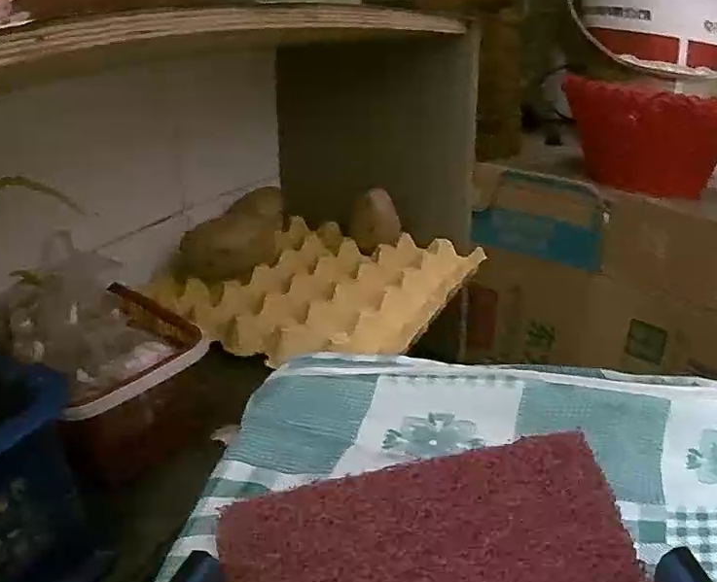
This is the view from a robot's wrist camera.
I want to know how far the spot at 667,426 is from the camera. Use cm. Number only.
28.1
For my depth test, please say which of the spot at 392,17 and the spot at 242,241 is the farther object.
spot at 242,241
What is the distance between the spot at 205,65 and the spot at 124,384, measured point to point? Use cm. Number only.
42.8
So how far is the spot at 358,487 from the spot at 534,562? Use cm. Number only.
3.9
How do the spot at 205,65 and the spot at 358,487 compare, which is closer to the camera?
spot at 358,487
need distance the spot at 392,17 to the spot at 667,426
Use cm. Number only.
38.1
What's the distance from my viewpoint to the spot at 534,562? Use cm. Number only.
10.3
Please tell me the depth of the spot at 124,384 as seen from the camera. Use cm. Number only.
35.1
